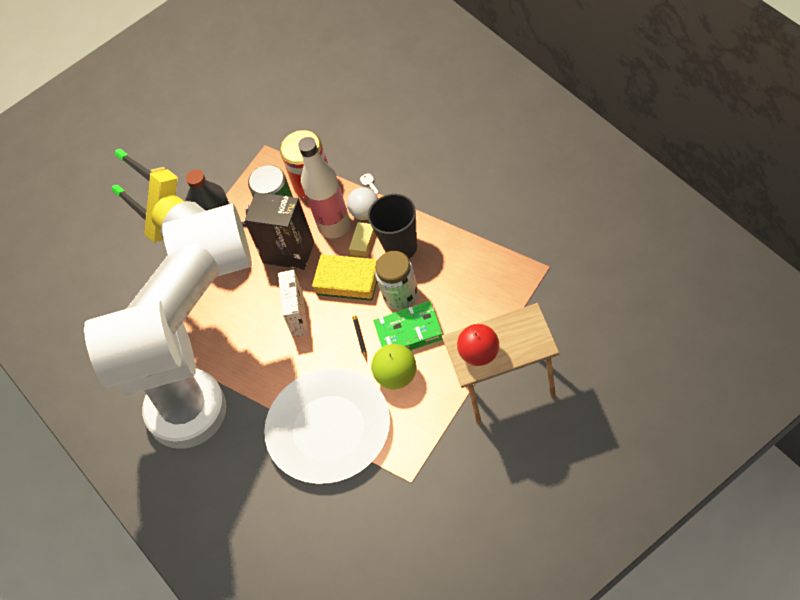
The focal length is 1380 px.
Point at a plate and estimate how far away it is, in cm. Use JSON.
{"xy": [327, 426], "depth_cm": 221.9}
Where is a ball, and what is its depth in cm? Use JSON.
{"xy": [361, 202], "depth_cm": 238.2}
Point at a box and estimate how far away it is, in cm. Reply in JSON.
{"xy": [279, 230], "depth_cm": 229.6}
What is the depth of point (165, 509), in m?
2.191
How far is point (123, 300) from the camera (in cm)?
241.7
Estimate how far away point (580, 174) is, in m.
2.410
